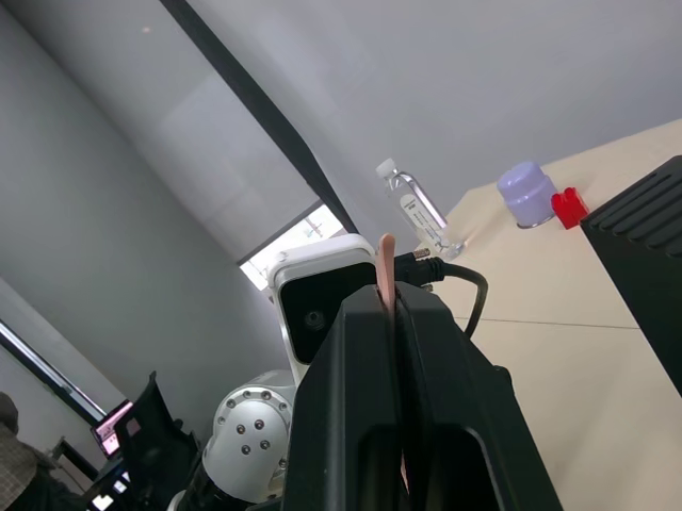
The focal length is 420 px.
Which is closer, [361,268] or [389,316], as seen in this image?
[389,316]

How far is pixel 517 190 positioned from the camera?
1.957 ft

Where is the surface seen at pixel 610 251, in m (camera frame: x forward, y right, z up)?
(0.180, 0.116, 0.002)

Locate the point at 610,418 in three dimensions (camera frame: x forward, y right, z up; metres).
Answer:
(0.292, 0.189, -0.113)

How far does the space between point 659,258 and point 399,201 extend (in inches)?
21.30

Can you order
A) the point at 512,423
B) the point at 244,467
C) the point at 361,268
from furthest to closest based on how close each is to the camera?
the point at 244,467
the point at 361,268
the point at 512,423

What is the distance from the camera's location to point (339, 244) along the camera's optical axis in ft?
0.586

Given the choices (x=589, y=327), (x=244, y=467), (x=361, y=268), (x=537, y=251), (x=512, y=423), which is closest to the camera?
(x=512, y=423)

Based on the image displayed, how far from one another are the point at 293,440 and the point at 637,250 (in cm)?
16.9

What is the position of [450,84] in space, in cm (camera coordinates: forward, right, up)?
(93.0, 24.4, 38.4)

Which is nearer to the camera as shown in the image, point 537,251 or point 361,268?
point 361,268

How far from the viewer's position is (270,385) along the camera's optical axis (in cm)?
25.5

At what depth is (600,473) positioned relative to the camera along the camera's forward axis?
0.267 m

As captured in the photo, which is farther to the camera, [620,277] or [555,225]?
[555,225]

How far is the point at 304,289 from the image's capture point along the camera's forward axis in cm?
17.3

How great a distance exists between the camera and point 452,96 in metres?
0.944

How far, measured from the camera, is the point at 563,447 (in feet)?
0.978

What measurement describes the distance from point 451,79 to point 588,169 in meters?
0.413

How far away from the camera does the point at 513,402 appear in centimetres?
6.5

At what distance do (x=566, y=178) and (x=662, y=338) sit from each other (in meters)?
0.523

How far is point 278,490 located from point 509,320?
0.315 metres

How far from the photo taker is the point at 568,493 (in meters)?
0.269

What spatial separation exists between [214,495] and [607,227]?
0.255 metres
